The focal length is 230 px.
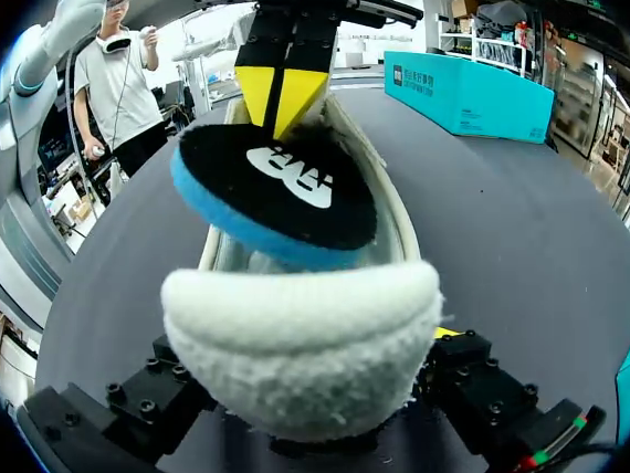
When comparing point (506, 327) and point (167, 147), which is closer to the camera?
point (506, 327)

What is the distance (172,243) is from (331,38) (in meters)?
0.225

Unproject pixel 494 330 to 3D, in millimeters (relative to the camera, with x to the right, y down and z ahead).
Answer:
(115, 62, 108)

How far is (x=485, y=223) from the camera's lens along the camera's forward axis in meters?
0.173

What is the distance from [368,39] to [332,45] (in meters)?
3.993

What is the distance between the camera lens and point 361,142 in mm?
100

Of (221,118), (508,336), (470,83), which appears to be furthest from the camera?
(221,118)

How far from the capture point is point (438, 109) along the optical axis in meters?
0.339

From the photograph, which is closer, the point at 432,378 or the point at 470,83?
the point at 432,378

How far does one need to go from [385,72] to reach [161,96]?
6.739 ft

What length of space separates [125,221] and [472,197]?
0.455 meters

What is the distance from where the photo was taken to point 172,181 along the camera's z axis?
318mm

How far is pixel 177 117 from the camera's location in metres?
1.787

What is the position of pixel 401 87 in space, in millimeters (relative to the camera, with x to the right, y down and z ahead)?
(208, -364, 453)

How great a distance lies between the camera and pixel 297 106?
93mm

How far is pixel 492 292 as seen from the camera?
12.7 centimetres

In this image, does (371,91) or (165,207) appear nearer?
(165,207)

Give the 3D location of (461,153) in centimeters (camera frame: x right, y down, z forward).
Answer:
(21.1, -12.2, 27.2)

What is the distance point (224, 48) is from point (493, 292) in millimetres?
1945

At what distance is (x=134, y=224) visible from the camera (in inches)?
9.86

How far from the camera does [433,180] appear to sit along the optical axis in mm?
227

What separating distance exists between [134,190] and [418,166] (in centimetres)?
47.7

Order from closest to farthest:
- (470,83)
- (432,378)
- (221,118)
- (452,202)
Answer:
(432,378)
(452,202)
(470,83)
(221,118)
